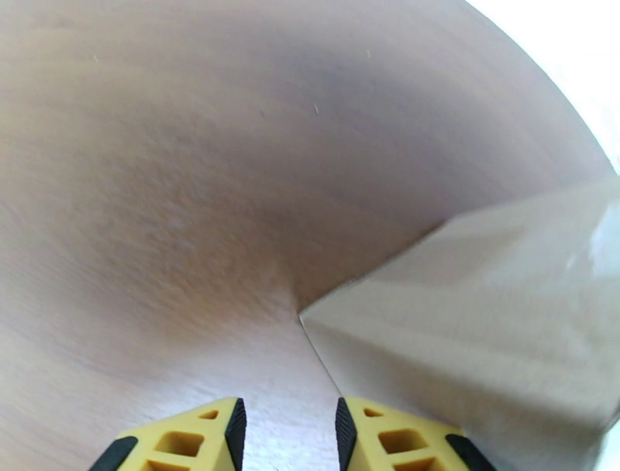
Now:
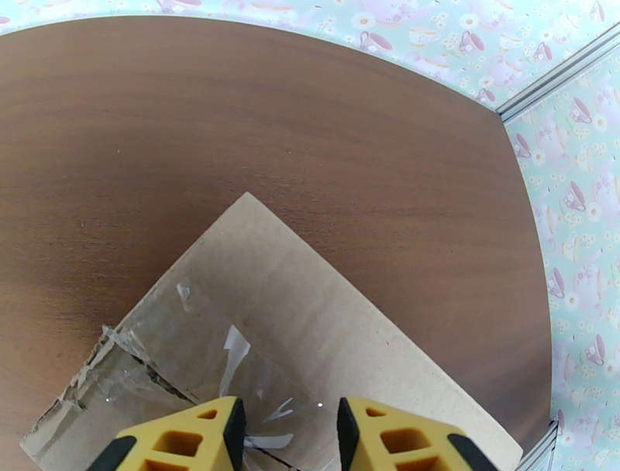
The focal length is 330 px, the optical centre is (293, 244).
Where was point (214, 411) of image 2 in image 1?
on the gripper
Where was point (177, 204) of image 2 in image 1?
[428, 138]
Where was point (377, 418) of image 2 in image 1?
on the gripper
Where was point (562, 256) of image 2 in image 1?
out of view
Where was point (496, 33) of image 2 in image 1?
out of view
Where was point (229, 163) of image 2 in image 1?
[471, 122]
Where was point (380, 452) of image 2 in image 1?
on the gripper
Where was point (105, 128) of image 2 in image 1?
[351, 24]
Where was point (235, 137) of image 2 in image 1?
[476, 101]
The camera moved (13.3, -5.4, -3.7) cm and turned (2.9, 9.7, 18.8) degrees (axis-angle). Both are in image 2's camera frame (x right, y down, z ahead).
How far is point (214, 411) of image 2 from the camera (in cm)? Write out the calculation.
Same point in image 1: it moves with the camera, so can't triangulate
Depth by eye ≈ 7.7 cm
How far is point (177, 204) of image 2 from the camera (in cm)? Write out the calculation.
Same point in image 1: (428, 138)
Lens distortion: too large to triangulate
Depth by eye ≈ 26.9 cm
